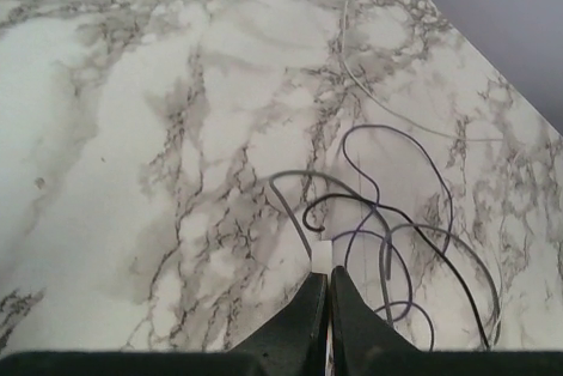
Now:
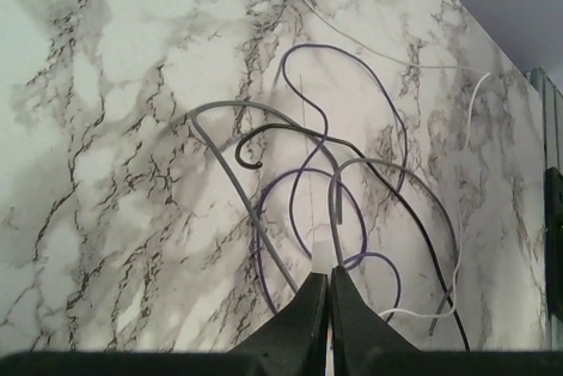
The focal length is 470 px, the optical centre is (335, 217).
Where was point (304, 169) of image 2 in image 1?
[358, 231]
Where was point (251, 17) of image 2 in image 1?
[318, 104]
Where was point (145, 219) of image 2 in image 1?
[229, 270]
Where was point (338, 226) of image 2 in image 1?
[387, 282]
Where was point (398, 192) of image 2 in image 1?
[443, 254]
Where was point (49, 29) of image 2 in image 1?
[166, 122]
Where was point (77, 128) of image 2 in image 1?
[182, 197]
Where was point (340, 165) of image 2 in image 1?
[390, 229]
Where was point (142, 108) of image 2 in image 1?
[230, 181]
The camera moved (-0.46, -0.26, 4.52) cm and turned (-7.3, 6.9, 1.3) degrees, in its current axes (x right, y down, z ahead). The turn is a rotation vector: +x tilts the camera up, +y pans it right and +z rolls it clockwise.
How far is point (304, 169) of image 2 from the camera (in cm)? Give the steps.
Same point in image 1: (358, 231)
Lens distortion: small
With the camera's turn undone = (358, 231) rotated by (7.3, -6.9, -1.3) degrees = (301, 171)
Disparity in x = 301 - 304 = -3 px, too small to triangulate
Estimated depth ≈ 28.8 cm
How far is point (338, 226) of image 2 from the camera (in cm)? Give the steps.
Same point in image 1: (387, 282)
Lens distortion: small
With the camera's turn undone = (387, 282) rotated by (7.3, -6.9, -1.3) degrees = (331, 221)
Disparity in x = 331 - 338 = -7 px, too small to triangulate
Estimated depth ≈ 28.9 cm
